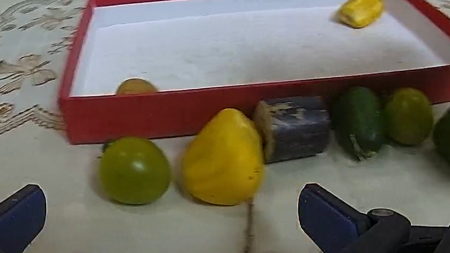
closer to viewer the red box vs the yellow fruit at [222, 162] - The yellow fruit.
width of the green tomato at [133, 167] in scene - 3.5 cm.
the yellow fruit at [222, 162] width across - 3.9 cm.
